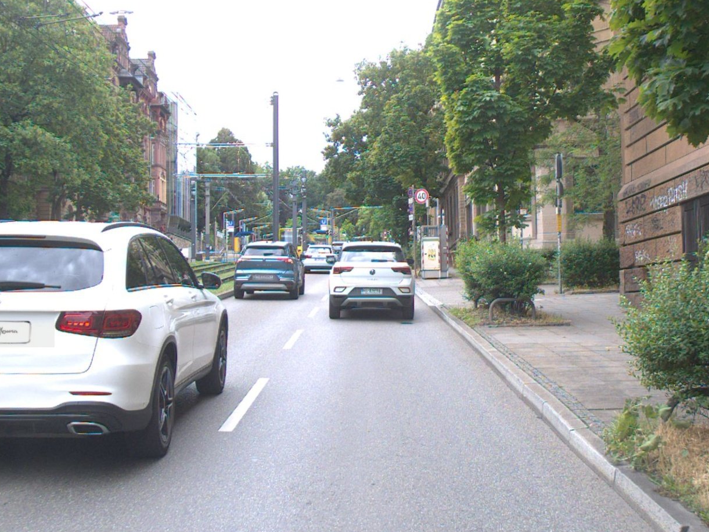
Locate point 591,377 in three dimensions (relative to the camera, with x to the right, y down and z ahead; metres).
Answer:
(2.44, 1.09, 9.56)

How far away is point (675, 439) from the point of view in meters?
6.00

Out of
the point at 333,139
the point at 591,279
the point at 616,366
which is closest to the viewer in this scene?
the point at 616,366

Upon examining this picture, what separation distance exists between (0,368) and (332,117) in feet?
190

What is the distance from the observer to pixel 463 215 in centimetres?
5321

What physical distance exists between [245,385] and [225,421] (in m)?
1.94

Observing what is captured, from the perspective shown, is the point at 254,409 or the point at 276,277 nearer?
the point at 254,409

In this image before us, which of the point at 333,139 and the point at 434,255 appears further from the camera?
the point at 333,139

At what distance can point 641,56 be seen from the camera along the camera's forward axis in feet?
18.9

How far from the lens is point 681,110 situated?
17.6ft

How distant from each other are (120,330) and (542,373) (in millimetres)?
5542

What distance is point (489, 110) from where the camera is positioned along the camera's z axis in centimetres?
1616

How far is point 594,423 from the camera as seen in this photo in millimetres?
7349

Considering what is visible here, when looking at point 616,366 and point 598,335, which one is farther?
point 598,335

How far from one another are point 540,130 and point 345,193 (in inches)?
1692

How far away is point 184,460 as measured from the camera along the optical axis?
6785 millimetres

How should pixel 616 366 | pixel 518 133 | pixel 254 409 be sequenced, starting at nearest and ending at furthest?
1. pixel 254 409
2. pixel 616 366
3. pixel 518 133

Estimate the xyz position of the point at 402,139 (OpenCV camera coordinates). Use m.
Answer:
(2.09, -5.17, 40.17)

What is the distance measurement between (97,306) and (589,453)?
3.61 m

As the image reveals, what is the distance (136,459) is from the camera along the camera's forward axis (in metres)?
5.83

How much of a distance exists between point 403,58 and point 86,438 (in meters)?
37.1

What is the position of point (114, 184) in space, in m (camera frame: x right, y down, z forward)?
(-15.37, -4.97, 60.63)

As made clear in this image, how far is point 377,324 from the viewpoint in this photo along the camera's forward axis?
1800 cm
